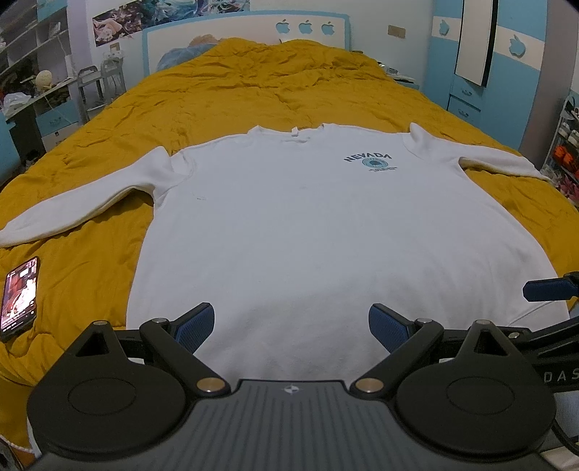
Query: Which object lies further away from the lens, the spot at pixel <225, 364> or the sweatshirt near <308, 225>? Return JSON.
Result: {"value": "sweatshirt near <308, 225>"}
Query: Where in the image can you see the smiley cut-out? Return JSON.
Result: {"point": null}
